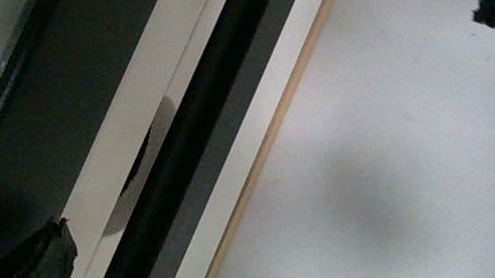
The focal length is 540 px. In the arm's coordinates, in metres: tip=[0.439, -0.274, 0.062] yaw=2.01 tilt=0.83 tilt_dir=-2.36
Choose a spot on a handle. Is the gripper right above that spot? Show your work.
Handle: pixel (205, 108)
Spot straight below the gripper: (357, 241)
Gap right in the picture ≈ -0.008 m
Gap up in the picture ≈ 0.019 m
Picture right, in the arm's axes = (cos(yaw), sin(yaw)) = (cos(2.01), sin(2.01)) = (-0.425, 0.905)
Picture up, in the arm's axes = (-sin(yaw), cos(yaw)) = (-0.905, -0.425)
Move = gap right * picture right + gap up * picture up = -0.008 * (-0.425, 0.905) + 0.019 * (-0.905, -0.425) = (-0.014, -0.015) m
Target = tip + move = (0.439, -0.274) + (-0.014, -0.015) = (0.425, -0.289) m
Length of the move = sqrt((-0.014)^2 + (-0.015)^2) = 0.021 m
Lined up (within 0.02 m)? 0.021 >= 0.02, so no
